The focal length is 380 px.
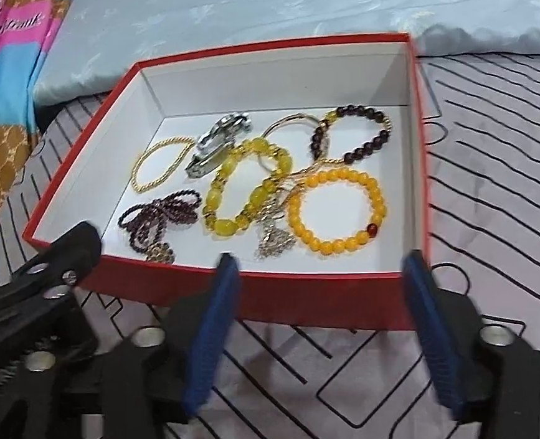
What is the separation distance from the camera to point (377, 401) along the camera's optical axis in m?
0.171

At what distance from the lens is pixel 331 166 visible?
0.855 feet

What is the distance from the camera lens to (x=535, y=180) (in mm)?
209

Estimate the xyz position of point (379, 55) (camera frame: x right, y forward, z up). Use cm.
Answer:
(7.7, 24.9, 11.6)

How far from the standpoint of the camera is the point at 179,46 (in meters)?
0.351

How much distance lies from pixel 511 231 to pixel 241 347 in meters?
0.169

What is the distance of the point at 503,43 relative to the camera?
0.270 meters

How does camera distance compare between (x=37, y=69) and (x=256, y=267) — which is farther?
(x=37, y=69)

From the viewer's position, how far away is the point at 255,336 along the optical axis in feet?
0.680

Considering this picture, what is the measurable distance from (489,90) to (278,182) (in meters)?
0.188

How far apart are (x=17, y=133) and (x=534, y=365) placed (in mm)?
513

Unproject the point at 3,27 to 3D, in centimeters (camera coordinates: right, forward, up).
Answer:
(-44.6, 45.6, 28.2)

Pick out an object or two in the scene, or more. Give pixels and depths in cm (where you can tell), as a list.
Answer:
- orange bead bracelet (337, 210)
- yellow chunky bracelet (246, 195)
- red box (319, 301): 16.6 cm
- gold bead bracelet (155, 158)
- dark bead bracelet (352, 131)

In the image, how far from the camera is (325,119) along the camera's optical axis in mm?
280

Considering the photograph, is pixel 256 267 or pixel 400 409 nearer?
pixel 400 409

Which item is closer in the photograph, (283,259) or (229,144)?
(283,259)

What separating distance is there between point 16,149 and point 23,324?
1.341 feet

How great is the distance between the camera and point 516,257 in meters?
0.187
